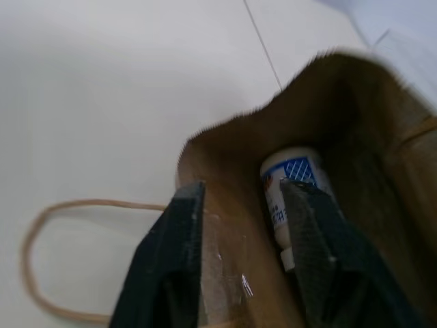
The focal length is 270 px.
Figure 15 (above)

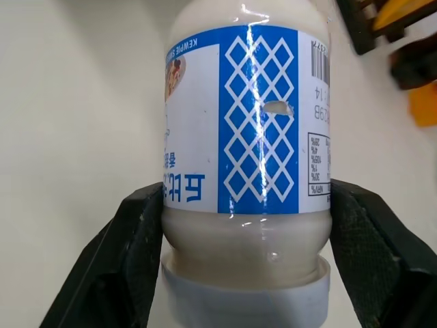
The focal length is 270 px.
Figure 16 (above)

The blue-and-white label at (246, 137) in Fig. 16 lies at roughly 7 centimeters from the camera.
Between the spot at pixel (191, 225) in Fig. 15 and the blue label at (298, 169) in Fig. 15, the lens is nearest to the spot at pixel (191, 225) in Fig. 15.
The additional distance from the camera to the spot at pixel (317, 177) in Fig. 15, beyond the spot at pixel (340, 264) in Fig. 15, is 16 centimeters.
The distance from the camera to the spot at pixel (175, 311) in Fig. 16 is 8 centimeters.
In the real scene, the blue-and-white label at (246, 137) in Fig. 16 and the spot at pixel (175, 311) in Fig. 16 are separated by 5 centimeters, point to point.
